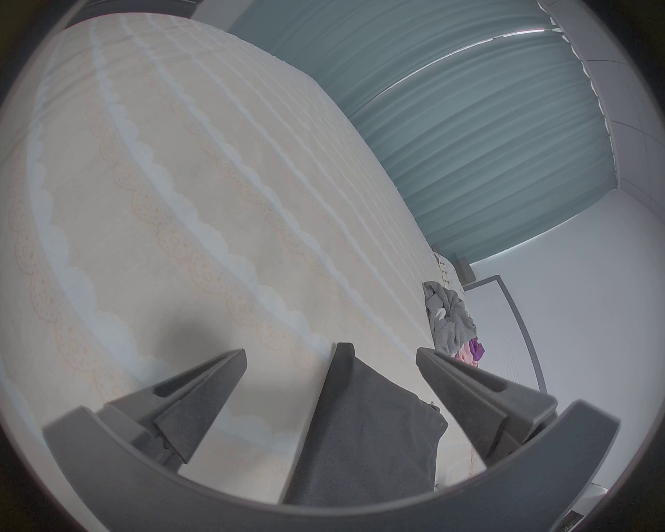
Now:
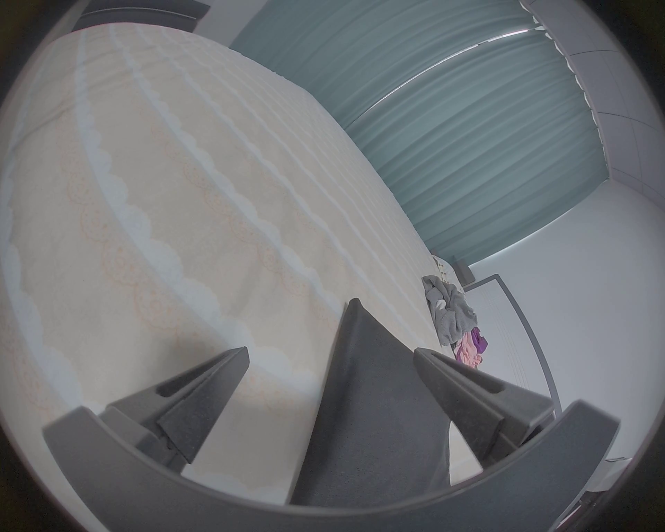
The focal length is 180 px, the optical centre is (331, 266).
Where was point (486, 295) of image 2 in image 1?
[485, 296]
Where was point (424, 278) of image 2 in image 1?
[425, 284]
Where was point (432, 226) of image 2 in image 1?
[435, 220]
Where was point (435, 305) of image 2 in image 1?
[435, 314]
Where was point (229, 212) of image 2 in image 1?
[192, 253]
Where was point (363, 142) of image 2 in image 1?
[367, 132]
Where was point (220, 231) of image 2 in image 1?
[180, 285]
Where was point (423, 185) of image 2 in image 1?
[428, 179]
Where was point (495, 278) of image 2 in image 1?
[495, 279]
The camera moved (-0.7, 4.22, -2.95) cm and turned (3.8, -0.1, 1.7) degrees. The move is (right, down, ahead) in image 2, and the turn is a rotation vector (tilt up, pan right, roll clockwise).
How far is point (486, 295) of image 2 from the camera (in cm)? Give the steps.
In image 1: (485, 296)
Lens distortion: too large to triangulate
Depth by eye ≈ 116.9 cm
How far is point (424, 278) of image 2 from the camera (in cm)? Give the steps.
In image 1: (425, 284)
Lens distortion: too large to triangulate
Depth by eye ≈ 55.2 cm
